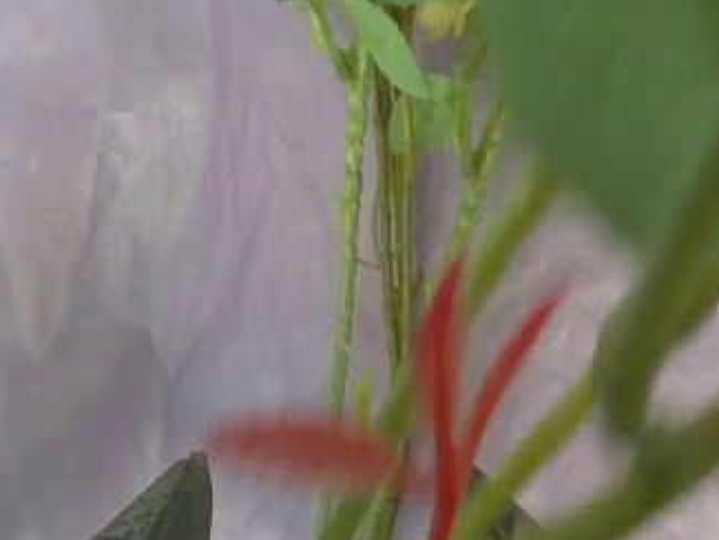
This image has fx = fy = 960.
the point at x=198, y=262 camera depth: 401mm
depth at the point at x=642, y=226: 193mm
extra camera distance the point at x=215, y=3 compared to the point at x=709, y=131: 191mm
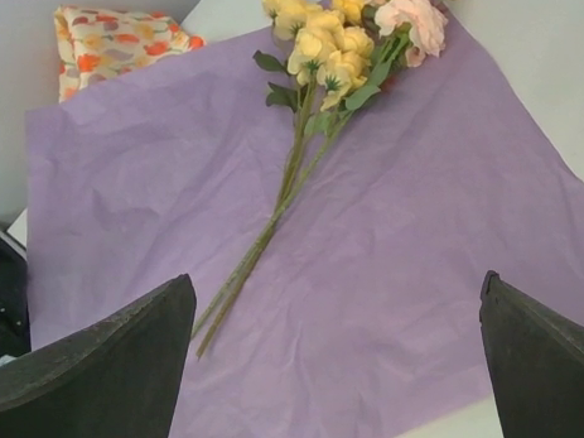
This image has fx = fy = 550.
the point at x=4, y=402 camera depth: 72mm
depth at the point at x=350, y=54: 566mm
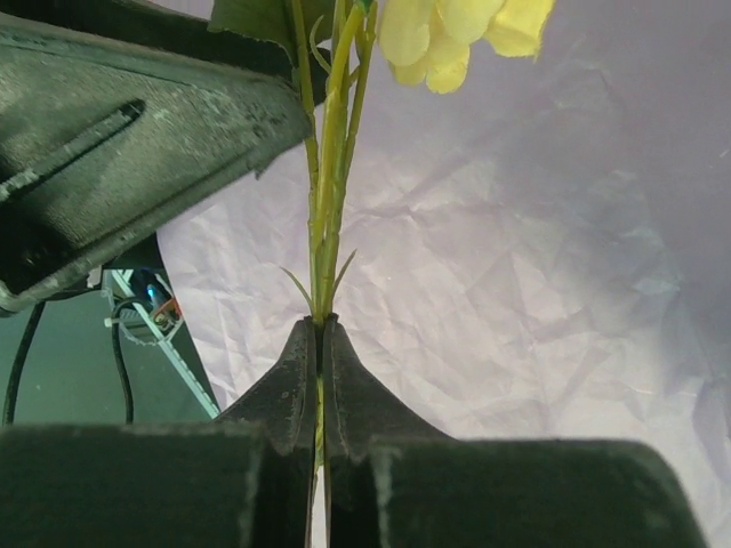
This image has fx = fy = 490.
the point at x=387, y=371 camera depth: 287mm
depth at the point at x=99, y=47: 93mm
